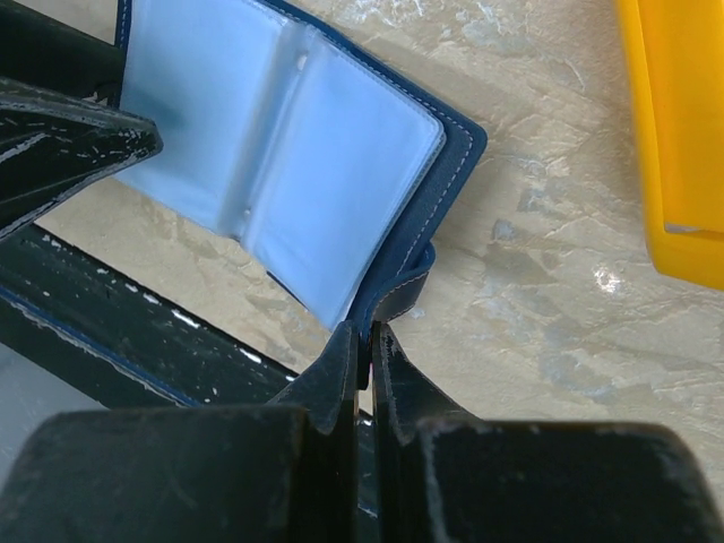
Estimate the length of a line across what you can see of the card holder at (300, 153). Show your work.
Real span ≈ 9.5 cm
Edges: (214, 231), (341, 39)
Span in pixels = √((341 − 214)² + (231 − 39)²) = 230 px
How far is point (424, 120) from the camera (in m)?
0.141
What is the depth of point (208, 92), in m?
0.170
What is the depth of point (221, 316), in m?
0.242
